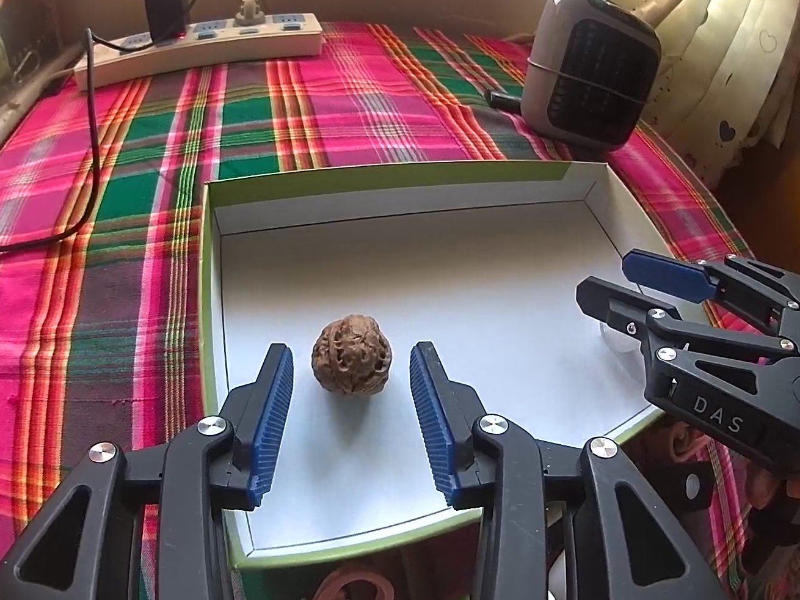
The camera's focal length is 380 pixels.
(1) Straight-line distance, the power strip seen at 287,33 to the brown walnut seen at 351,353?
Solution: ~30.9 centimeters
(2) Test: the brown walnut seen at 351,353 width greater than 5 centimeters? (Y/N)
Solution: N
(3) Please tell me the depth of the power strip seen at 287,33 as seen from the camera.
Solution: Its depth is about 30.5 centimeters.
